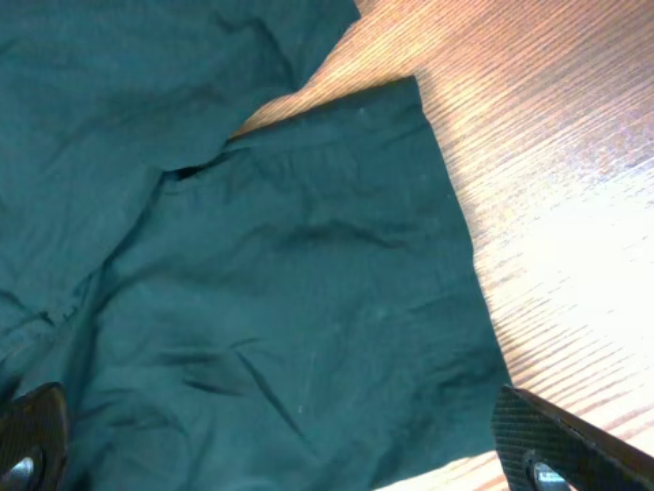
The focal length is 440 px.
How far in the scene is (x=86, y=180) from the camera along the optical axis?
298mm

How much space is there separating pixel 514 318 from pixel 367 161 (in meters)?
0.15

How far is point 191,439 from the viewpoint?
1.119 ft

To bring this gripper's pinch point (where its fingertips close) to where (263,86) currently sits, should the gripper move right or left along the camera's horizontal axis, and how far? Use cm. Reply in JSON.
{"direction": "left", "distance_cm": 3.3}

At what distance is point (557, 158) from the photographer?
0.977 feet

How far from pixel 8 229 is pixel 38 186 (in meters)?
0.04

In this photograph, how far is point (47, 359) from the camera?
1.045ft

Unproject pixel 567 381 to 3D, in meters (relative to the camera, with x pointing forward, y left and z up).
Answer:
(0.333, -0.173, -0.098)

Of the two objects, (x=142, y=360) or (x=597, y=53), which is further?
(x=142, y=360)

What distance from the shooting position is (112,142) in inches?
11.55

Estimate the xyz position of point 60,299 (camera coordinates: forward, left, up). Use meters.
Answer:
(0.311, 0.198, -0.040)

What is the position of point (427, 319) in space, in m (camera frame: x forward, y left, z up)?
(0.321, -0.070, -0.053)

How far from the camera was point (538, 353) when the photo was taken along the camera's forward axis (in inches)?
12.92

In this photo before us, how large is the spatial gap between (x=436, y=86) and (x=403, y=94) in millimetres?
25

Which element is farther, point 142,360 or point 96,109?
point 142,360

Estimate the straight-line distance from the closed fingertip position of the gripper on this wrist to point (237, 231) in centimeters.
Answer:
22.2

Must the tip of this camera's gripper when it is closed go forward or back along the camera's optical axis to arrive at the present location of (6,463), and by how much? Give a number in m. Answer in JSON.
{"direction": "back", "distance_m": 0.026}

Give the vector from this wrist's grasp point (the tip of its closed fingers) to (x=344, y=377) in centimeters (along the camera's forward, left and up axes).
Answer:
(23.6, -2.0, -6.3)

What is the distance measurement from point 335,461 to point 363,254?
168 millimetres

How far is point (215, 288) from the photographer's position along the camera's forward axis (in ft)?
1.03

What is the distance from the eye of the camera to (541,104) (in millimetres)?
290

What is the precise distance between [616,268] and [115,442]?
39.2 centimetres

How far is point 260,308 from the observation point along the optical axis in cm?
31.7

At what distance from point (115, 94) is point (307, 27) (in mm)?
137

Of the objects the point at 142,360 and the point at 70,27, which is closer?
the point at 70,27
